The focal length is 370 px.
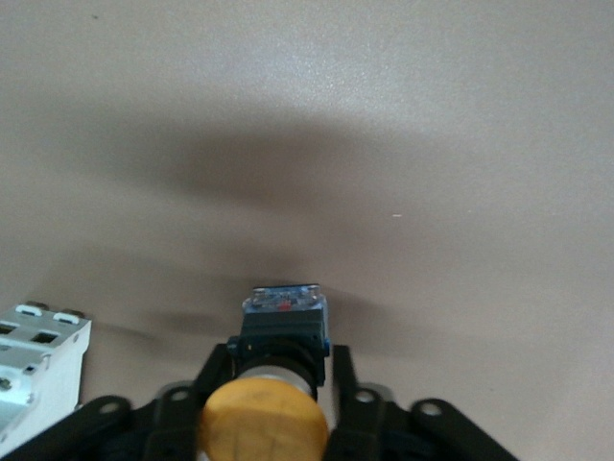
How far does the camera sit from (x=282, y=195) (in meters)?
0.162

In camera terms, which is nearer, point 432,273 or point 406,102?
point 406,102

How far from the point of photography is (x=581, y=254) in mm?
174

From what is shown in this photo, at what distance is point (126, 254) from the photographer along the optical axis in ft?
0.547

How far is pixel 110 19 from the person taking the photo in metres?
0.141

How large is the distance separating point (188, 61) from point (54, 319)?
0.418ft

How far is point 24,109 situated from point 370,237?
153mm

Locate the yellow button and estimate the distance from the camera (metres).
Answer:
[261, 426], 0.106 metres

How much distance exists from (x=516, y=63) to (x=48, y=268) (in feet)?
0.725

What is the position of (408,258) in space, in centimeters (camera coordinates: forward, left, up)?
(17.2, -4.6, -1.2)

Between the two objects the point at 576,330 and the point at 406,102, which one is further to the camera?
the point at 576,330

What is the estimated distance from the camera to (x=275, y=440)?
0.105 meters

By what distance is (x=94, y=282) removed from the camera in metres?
0.170

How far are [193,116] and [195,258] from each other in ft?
0.203

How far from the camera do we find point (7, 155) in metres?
0.153

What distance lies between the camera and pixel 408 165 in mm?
160

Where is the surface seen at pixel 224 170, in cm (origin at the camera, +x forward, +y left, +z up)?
(15.8, 3.6, 2.6)
